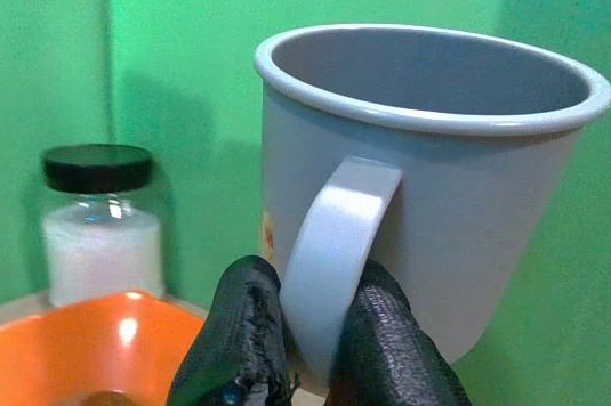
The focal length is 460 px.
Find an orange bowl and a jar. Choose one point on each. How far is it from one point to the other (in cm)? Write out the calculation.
Orange bowl: at (22, 367), depth ≈ 31.3 cm
Jar: at (101, 240), depth ≈ 40.4 cm
Gap in the image plane ≈ 8.9 cm
Depth gap = 40.4 - 31.3 = 9.1 cm
Distance = sqrt(gap in the image plane^2 + depth gap^2) = sqrt(8.9^2 + 9.1^2) = 12.7 cm
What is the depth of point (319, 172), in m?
0.095
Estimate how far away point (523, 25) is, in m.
0.263
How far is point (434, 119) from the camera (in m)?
0.078
